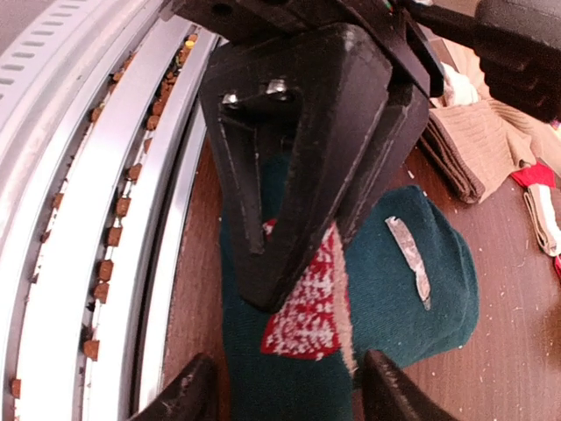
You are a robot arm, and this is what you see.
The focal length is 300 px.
### Seen from the camera, which is farther off, the metal rail located at [106, 175] or the spot at pixel [339, 53]?
the metal rail located at [106, 175]

### What's the range from the camera to the spot at pixel [262, 152]?
about 10.7 cm

### Report the depth value at the spot at pixel [536, 274].
about 20.4 cm

### between the spot at pixel [136, 115] and the spot at pixel [496, 245] which is further from camera
the spot at pixel [496, 245]

### What's the camera depth reading for the spot at pixel [216, 233]?
about 11.8 cm

### Depth estimate for the spot at pixel [227, 304], please.
about 10.5 cm

